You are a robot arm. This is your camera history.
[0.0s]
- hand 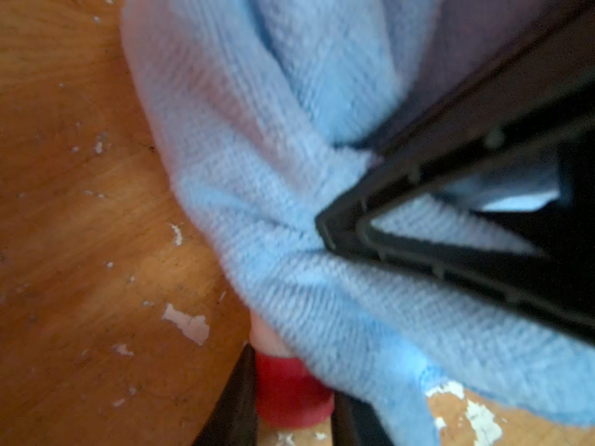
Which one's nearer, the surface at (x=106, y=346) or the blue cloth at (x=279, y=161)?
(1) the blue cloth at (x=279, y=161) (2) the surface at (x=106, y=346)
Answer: 1
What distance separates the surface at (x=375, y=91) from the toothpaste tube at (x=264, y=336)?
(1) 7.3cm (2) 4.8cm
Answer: 1
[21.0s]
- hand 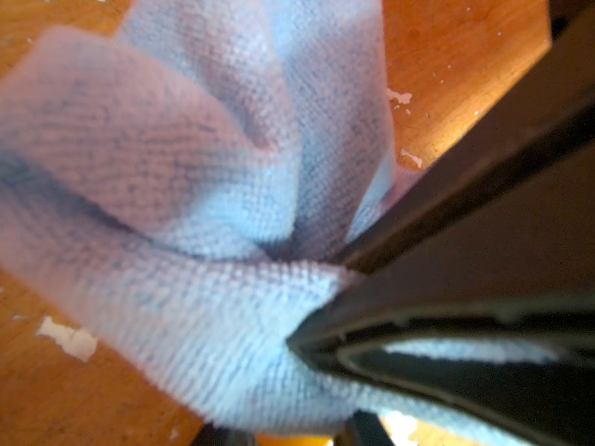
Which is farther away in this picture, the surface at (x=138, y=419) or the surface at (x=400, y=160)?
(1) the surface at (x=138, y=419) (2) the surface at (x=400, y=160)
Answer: 2
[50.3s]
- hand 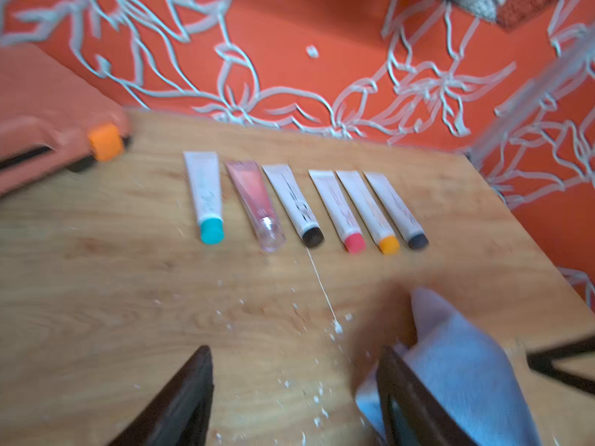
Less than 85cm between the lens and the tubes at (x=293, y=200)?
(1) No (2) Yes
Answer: 2
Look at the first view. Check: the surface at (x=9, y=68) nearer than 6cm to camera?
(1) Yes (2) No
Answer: 2
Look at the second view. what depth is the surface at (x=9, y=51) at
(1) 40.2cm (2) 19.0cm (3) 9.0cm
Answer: 3
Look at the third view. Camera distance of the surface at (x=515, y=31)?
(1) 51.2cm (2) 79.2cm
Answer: 1
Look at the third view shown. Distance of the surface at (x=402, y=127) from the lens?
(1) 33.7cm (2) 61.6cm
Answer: 2
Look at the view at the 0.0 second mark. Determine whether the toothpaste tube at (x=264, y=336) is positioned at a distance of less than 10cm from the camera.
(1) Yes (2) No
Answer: 1
